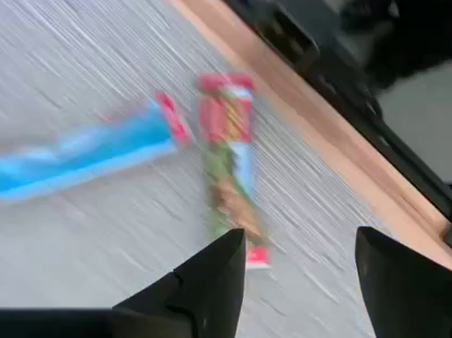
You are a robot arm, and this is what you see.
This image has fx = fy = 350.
end effector tip to the red bar at (231,171) distance: 16.1 cm
the blue bar at (73,158) observed depth: 25.2 cm
left or right the blue bar at (73,158): left
